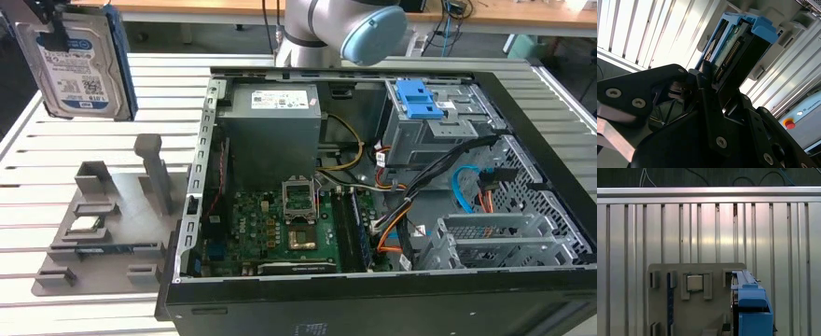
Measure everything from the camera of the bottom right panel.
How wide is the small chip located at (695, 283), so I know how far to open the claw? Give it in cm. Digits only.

3.3

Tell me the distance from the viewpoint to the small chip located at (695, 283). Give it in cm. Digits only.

38.7

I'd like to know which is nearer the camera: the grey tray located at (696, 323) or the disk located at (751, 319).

disk

